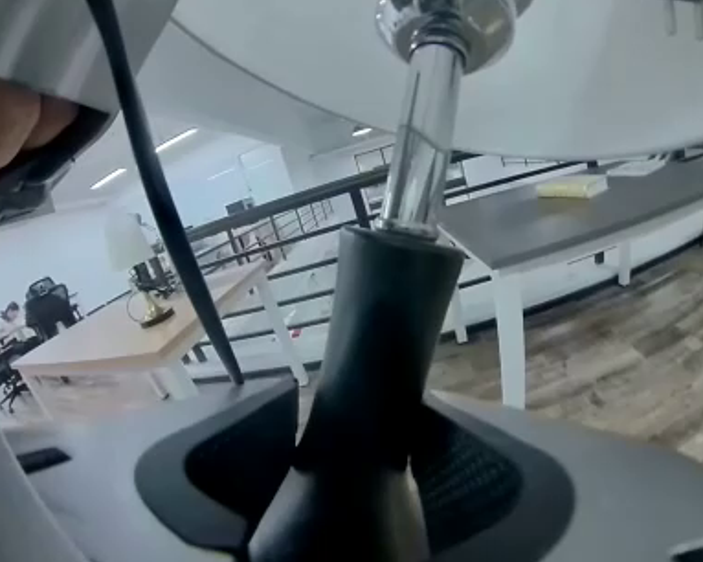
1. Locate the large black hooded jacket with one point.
I can't answer that: there isn't a large black hooded jacket in the photo.
